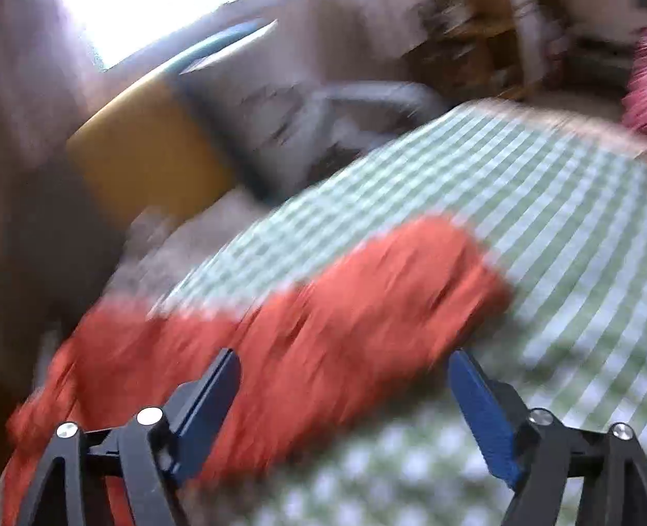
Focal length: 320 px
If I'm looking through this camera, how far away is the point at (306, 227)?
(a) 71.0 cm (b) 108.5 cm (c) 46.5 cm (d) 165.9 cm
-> c
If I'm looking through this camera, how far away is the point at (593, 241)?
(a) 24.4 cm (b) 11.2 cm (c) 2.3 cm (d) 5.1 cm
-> a
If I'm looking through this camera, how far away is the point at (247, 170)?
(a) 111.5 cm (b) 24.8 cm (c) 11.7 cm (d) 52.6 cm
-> a
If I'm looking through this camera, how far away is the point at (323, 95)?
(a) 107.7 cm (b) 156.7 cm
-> a
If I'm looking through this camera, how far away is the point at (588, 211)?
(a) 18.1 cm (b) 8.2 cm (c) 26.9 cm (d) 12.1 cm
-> c
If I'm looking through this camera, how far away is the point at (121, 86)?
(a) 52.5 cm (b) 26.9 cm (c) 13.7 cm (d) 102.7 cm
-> d
